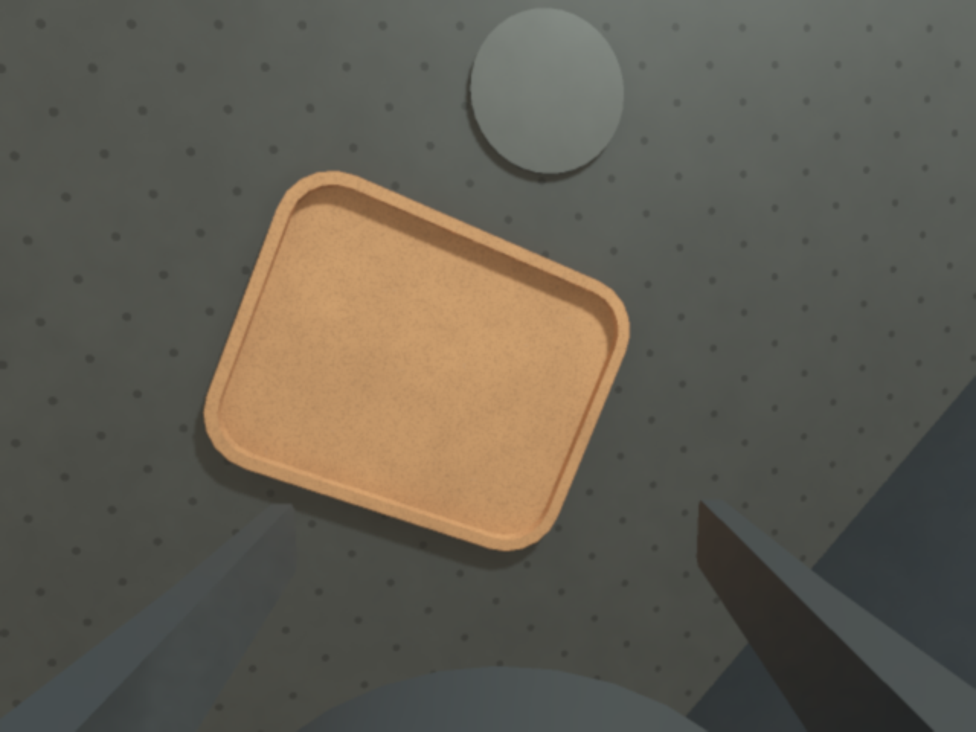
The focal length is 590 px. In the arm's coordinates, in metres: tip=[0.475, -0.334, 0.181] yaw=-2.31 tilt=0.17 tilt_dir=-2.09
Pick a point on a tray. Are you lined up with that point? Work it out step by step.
Tray: at (415, 365)
Spot straight below the gripper: (433, 387)
Error right in the picture ≈ -0.011 m
Error up in the picture ≈ 0.015 m
Picture right, in the arm's axes = (cos(yaw), sin(yaw)) = (cos(-2.31), sin(-2.31)) = (-0.674, -0.739)
Picture up, in the arm's axes = (-sin(yaw), cos(yaw)) = (0.739, -0.674)
Move = error right · picture right + error up · picture up = -0.011 · (-0.674, -0.739) + 0.015 · (0.739, -0.674) = (0.018, -0.002) m
Goal = tip + move = (0.475, -0.334) + (0.018, -0.002) = (0.493, -0.336) m
Length of the move = √(0.018² + (-0.002)²) = 0.018 m
Lined up (within 0.02 m)? 0.018 < 0.02, so yes
